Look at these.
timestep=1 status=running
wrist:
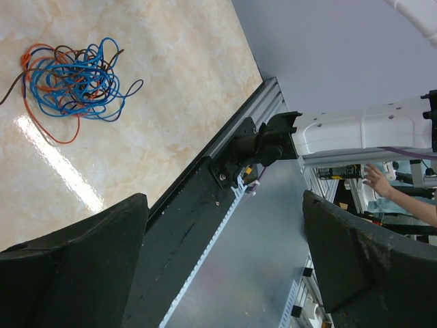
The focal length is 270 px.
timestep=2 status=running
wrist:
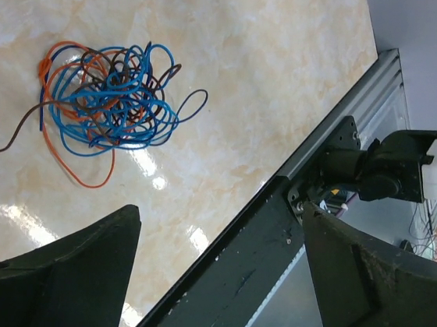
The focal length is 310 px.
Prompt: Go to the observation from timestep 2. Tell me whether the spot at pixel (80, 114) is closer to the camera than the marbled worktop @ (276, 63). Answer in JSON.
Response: {"answer": true}

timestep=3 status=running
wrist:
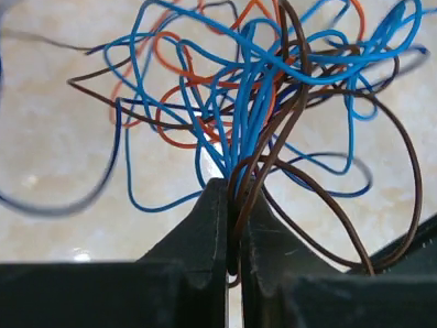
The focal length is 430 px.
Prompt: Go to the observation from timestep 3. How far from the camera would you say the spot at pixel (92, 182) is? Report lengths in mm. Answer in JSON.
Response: {"answer_mm": 323}

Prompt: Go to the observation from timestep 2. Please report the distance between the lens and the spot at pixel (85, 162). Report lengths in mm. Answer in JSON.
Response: {"answer_mm": 253}

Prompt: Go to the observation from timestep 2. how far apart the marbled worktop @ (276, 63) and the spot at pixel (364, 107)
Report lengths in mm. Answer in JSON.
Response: {"answer_mm": 239}

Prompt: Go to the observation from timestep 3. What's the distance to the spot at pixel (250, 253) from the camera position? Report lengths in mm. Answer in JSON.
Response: {"answer_mm": 85}

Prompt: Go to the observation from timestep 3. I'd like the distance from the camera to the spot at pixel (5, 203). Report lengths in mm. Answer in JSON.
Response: {"answer_mm": 302}

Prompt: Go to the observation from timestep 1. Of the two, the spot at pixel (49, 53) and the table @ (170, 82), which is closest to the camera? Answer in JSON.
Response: {"answer": "spot at pixel (49, 53)"}

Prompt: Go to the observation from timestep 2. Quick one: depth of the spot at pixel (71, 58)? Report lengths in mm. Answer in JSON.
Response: {"answer_mm": 238}

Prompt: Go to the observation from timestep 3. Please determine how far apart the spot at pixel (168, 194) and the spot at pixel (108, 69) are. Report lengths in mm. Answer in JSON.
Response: {"answer_mm": 107}

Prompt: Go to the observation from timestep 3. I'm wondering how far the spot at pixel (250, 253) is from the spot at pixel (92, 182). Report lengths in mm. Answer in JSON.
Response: {"answer_mm": 259}

